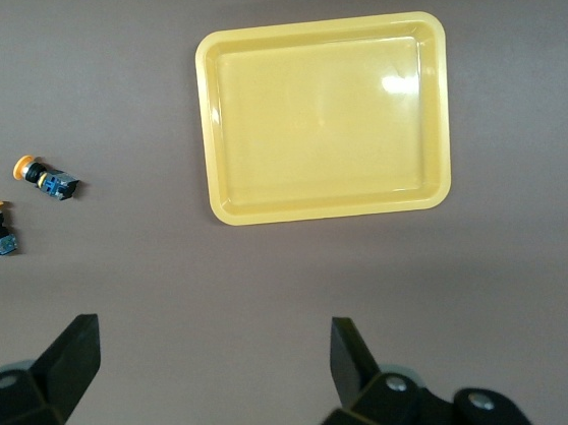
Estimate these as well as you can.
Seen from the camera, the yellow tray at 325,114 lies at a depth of 0.558 m.
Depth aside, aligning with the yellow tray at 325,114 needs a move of 0.129 m right and 0.110 m up.
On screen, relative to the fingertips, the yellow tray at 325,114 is higher.
